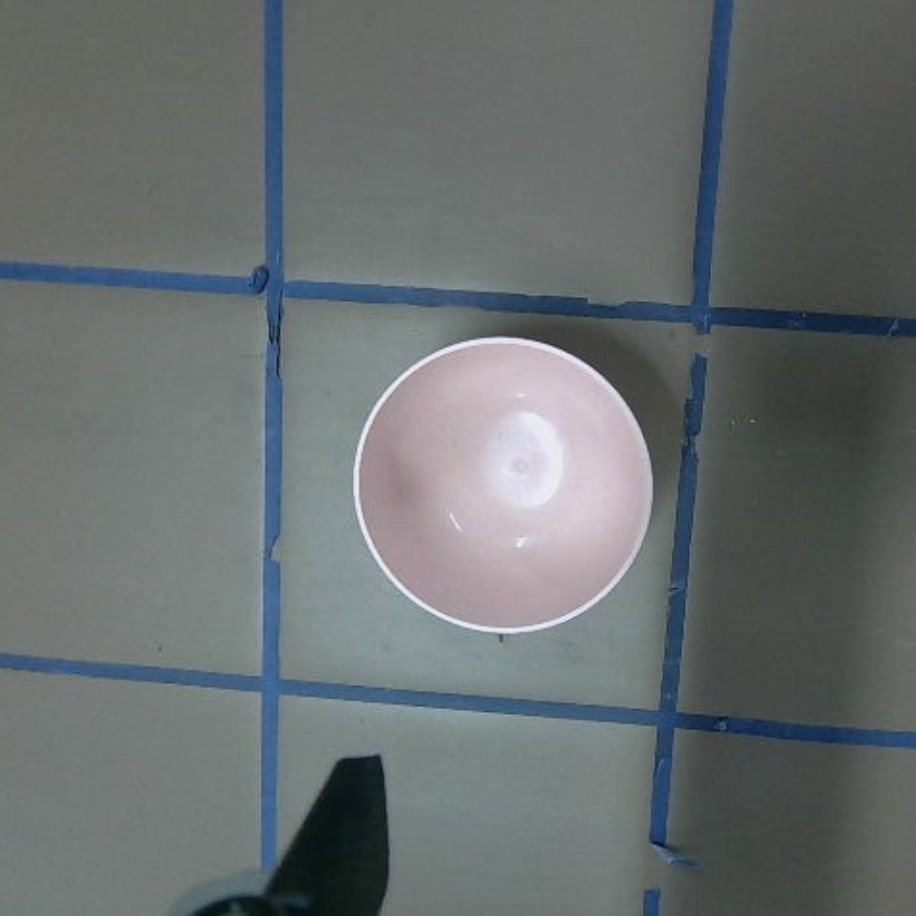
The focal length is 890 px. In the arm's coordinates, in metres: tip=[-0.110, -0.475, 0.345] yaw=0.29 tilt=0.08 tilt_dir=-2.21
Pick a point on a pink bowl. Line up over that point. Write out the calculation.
Pink bowl: pixel (506, 475)
Spot straight below the gripper: (642, 484)
Error right in the image ≈ -0.076 m
Error up in the image ≈ -0.004 m
Image right, in the arm's axes = (cos(yaw), sin(yaw)) = (cos(0.29), sin(0.29)) = (0.958, 0.286)
Image up, in the arm's axes = (-sin(yaw), cos(yaw)) = (-0.286, 0.958)
Move = error right × image right + error up × image up = -0.076 × (0.958, 0.286) + (-0.004) × (-0.286, 0.958) = (-0.072, -0.026) m
New position = tip + move = (-0.110, -0.475) + (-0.072, -0.026) = (-0.182, -0.501) m
Length of the move = √((-0.072)² + (-0.026)²) = 0.077 m
Lined up before the move (within 0.02 m)? 0.077 ≥ 0.02, so no
